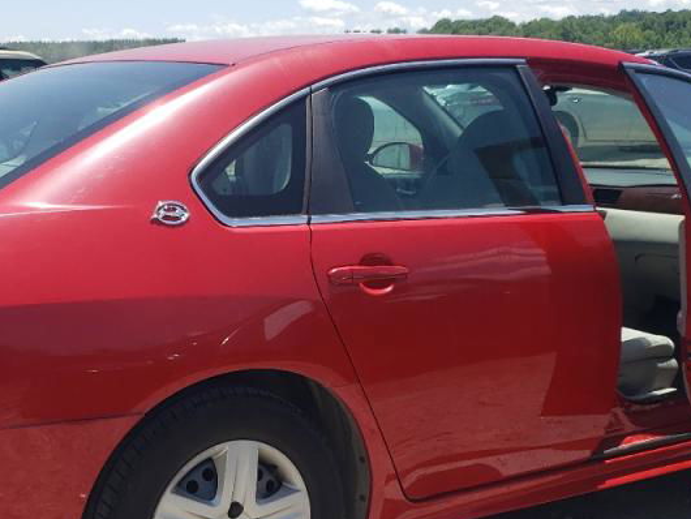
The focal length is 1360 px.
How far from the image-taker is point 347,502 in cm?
378

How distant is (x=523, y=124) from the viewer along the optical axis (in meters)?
4.27

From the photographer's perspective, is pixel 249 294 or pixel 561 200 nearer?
pixel 249 294

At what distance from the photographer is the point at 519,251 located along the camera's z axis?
13.1 feet

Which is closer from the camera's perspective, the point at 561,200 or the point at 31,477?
the point at 31,477

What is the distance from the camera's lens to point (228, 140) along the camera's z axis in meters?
3.54

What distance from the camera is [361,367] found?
3610 mm

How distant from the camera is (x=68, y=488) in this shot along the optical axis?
3.15 meters

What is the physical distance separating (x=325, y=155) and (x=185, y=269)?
24.5 inches

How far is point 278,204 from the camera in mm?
3588

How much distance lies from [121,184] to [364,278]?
709mm

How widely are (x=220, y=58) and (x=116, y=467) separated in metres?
1.28

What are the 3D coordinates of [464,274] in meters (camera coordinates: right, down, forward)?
(0.33, 0.04, 3.85)

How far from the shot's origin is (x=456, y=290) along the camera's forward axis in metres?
3.83

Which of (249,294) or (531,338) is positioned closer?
(249,294)

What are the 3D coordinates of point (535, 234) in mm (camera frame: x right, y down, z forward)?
(557, -72, 4063)

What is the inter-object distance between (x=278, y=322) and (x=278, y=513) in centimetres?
51

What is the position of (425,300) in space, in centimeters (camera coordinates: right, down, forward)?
(22, 11, 375)

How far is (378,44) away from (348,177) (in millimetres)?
493

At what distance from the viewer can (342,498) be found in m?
3.65

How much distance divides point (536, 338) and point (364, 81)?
900 mm
